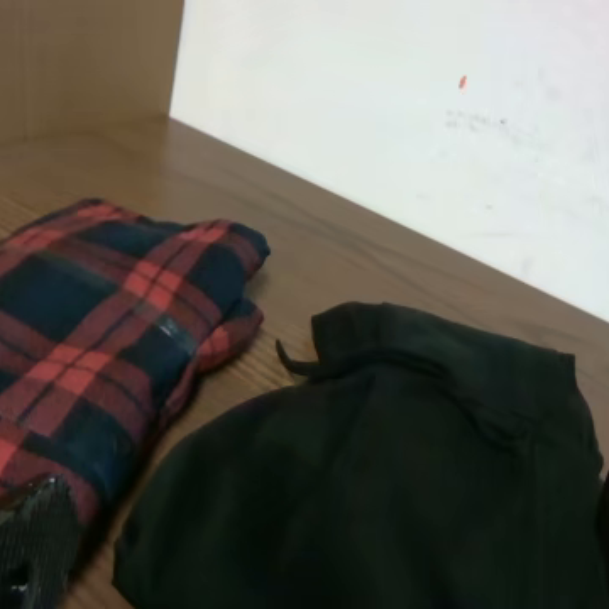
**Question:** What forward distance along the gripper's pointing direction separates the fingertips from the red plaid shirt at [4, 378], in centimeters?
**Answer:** 12.7 centimeters

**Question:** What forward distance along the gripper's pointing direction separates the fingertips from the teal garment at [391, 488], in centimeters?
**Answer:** 11.8 centimeters

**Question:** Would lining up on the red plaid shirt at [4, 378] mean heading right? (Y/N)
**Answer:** N

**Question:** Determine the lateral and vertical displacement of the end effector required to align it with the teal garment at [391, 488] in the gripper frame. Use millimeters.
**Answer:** 31 millimeters to the right and 113 millimeters down

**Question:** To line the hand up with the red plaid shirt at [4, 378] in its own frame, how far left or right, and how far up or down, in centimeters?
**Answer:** 13.8 centimeters to the left and 6.0 centimeters down

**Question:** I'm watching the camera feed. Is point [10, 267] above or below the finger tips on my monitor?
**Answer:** above

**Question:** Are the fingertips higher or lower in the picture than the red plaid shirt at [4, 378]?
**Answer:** lower

